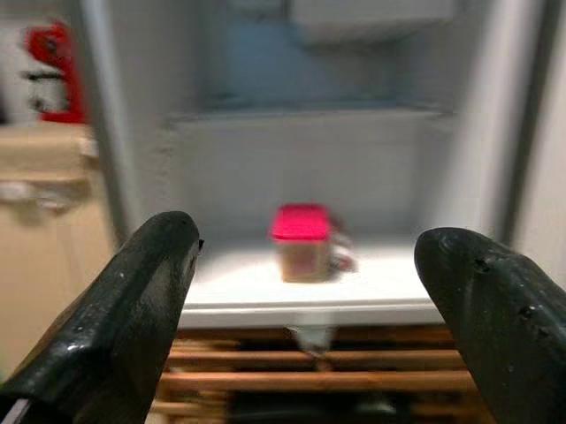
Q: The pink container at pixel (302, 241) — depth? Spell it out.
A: four hundred thirteen millimetres
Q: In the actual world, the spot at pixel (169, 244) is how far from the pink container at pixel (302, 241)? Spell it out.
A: three hundred thirty-six millimetres
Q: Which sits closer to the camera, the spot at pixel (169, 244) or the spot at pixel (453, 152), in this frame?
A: the spot at pixel (169, 244)
